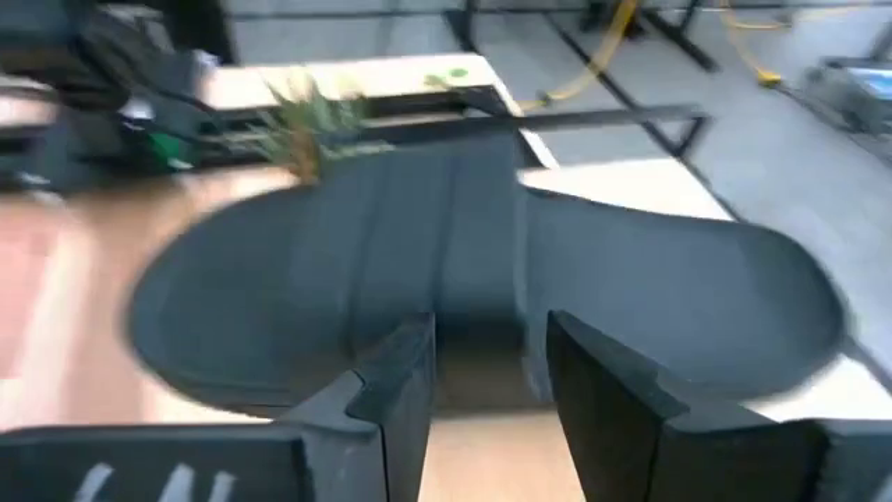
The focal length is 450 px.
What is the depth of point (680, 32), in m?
2.667
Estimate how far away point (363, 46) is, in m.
2.215
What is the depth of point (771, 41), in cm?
279.4
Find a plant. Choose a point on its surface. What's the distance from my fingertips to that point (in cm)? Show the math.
Where the fingertips would meet: at (499, 328), depth ≈ 10.9 cm
Plant: at (308, 137), depth ≈ 31.0 cm
Forward = object depth - fingertip depth = 31.0 - 10.9 = 20.1 cm
Right of the fingertips ≈ -11.2 cm
Down from the fingertips ≈ -9.7 cm
Straight-line distance = √(forward² + right² + down²) = √(20.1² + (-11.2)² + (-9.7)²) = 25.0 cm
